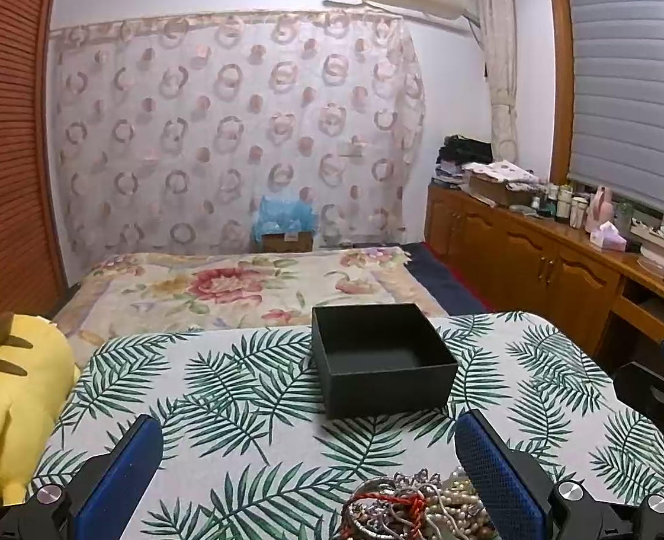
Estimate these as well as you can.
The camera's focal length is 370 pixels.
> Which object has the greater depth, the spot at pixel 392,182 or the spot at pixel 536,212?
The spot at pixel 392,182.
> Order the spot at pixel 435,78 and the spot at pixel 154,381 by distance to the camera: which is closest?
The spot at pixel 154,381.
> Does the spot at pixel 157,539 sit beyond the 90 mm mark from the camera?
Yes.
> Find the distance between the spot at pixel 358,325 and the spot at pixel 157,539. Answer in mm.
315 mm.
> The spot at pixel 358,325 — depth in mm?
430 mm.
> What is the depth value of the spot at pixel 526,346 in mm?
457 mm.
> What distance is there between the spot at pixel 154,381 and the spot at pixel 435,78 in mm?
2433 mm.
